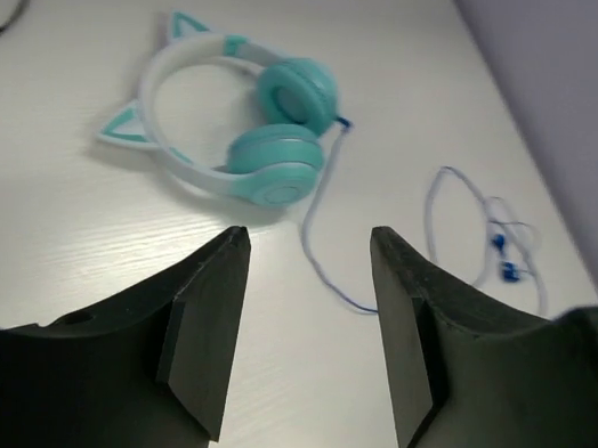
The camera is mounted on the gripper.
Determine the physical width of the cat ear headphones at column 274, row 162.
0.182 m
